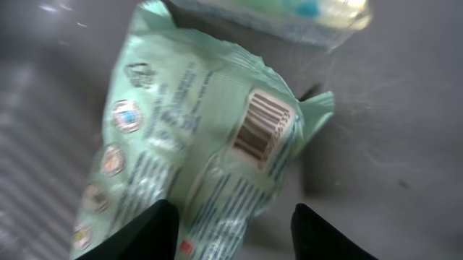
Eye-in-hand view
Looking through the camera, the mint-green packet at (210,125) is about 0.08 m away.
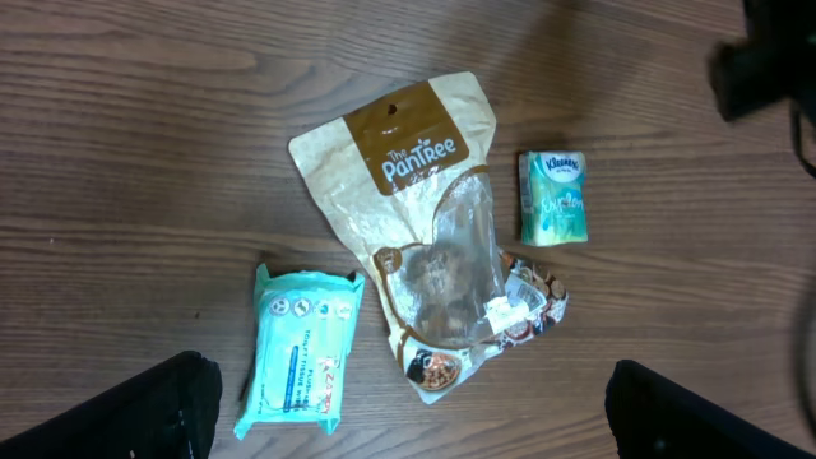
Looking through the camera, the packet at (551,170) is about 0.32 m away.
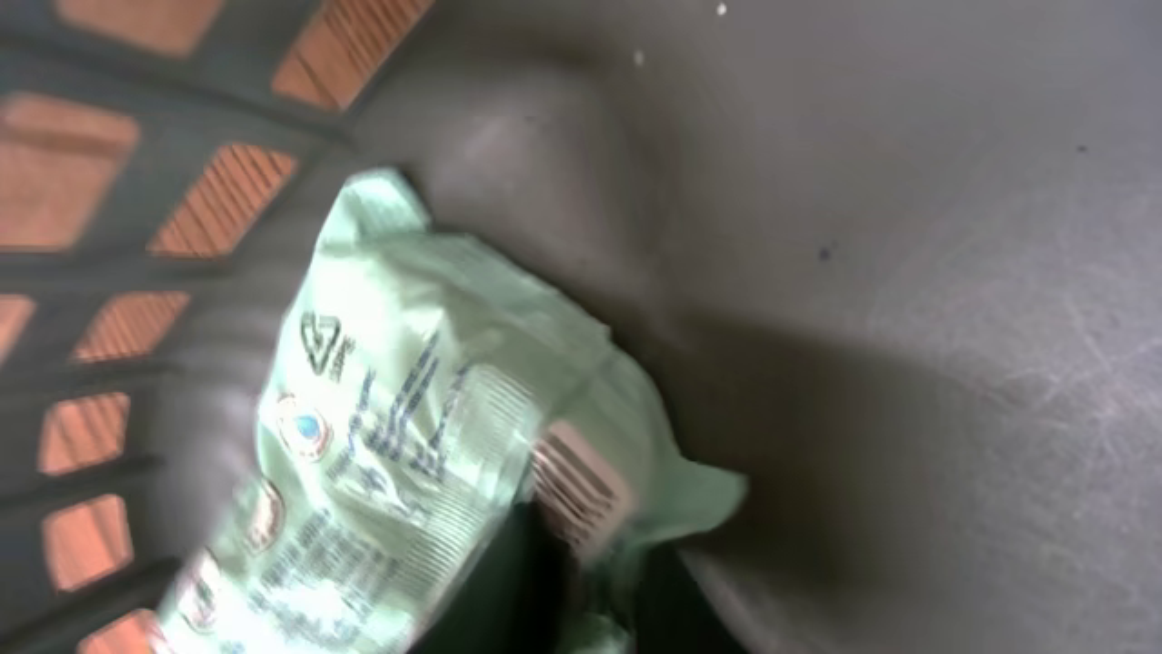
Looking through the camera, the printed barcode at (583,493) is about 0.08 m away.
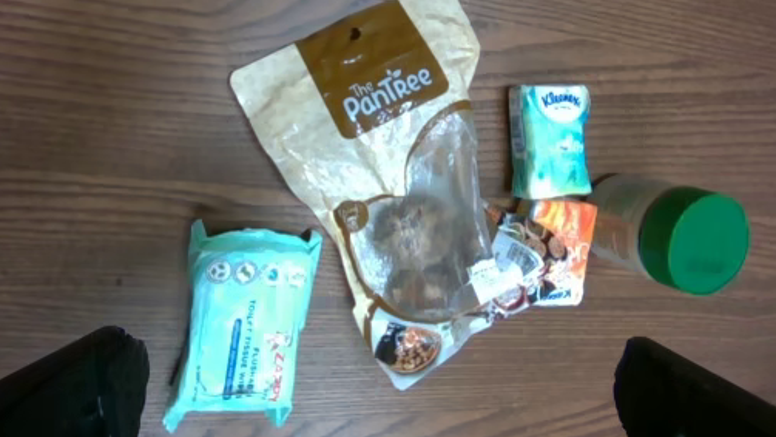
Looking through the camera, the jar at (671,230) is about 0.30 m away.
